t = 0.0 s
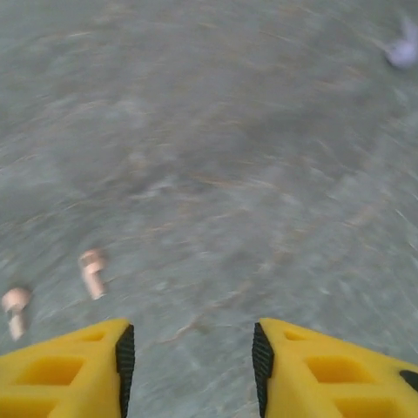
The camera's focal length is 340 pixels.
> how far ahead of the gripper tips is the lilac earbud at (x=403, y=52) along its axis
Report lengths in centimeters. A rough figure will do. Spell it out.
Nineteen centimetres
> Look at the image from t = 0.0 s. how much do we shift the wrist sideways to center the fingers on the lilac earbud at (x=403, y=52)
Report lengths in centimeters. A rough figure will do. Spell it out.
Fifteen centimetres right
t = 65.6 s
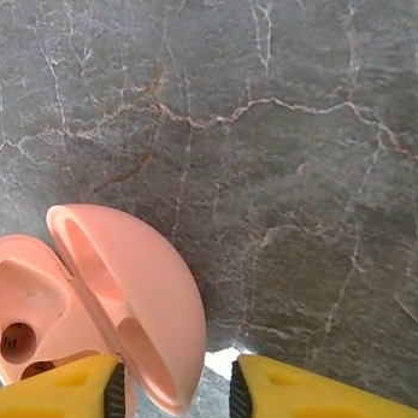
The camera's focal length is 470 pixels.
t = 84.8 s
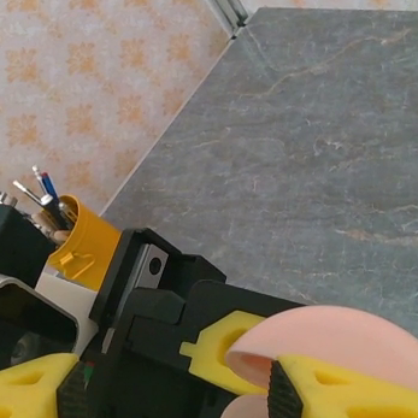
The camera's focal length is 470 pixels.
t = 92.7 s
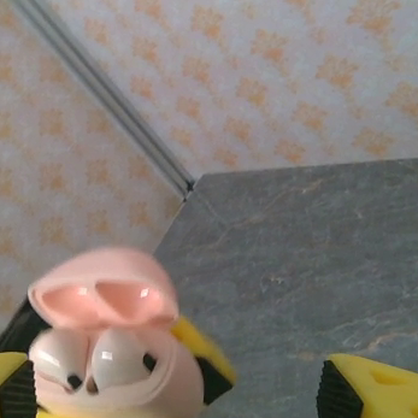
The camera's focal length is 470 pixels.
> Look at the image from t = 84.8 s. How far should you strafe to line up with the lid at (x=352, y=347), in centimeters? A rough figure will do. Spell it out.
Three centimetres right
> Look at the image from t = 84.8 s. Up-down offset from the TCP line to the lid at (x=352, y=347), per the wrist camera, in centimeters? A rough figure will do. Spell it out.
One centimetre up
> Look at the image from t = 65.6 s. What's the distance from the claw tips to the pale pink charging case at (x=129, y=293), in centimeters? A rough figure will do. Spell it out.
Two centimetres
